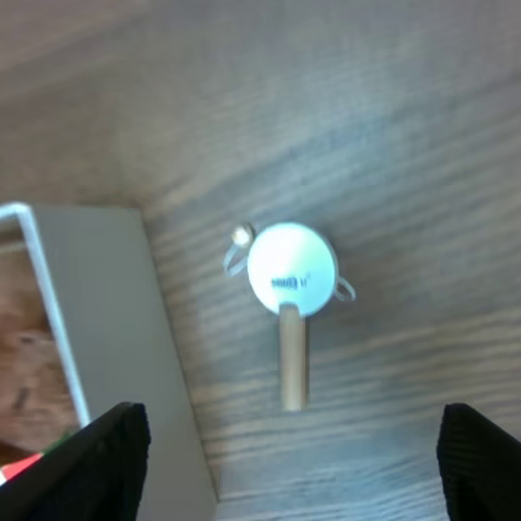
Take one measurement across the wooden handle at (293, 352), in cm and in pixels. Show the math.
Real size ≈ 5.8 cm
Endpoints: (293, 306), (293, 410)
Size in pixels = 410 - 306 = 104 px
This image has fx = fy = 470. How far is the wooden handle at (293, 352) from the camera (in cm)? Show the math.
Distance = focal length · real size / size in pixels = 470 · 5.8 / 104 = 26.2 cm
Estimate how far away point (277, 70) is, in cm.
26.0
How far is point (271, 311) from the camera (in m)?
0.271
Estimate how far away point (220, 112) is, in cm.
26.6
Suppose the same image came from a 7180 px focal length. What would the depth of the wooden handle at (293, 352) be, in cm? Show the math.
Distance = focal length · real size / size in pixels = 7180 · 5.8 / 104 = 400.4 cm
